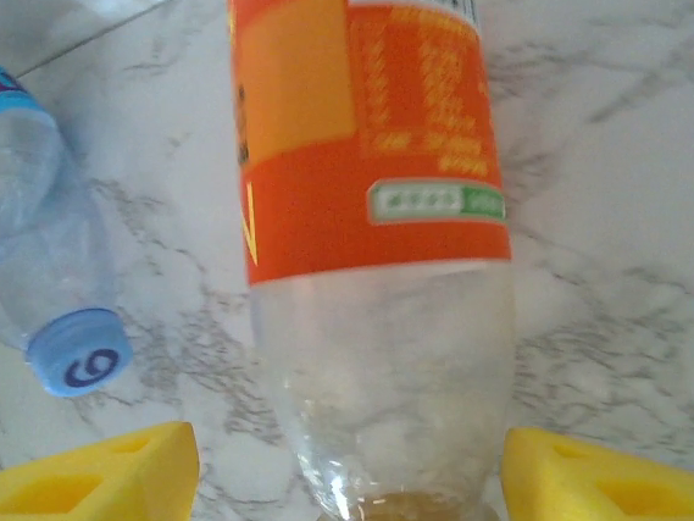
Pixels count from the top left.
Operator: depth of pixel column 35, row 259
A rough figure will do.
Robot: 19 cm.
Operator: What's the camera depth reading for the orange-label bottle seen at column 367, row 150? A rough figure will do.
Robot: 8 cm.
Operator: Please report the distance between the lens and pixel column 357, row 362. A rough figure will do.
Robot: 8 cm.
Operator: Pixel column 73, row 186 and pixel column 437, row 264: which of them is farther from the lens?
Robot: Pixel column 73, row 186.
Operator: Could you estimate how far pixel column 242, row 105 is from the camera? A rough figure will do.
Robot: 9 cm.
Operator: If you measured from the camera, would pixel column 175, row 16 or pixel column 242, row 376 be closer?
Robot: Pixel column 242, row 376.
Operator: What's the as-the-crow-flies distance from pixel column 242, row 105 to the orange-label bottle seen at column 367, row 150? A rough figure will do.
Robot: 3 cm.
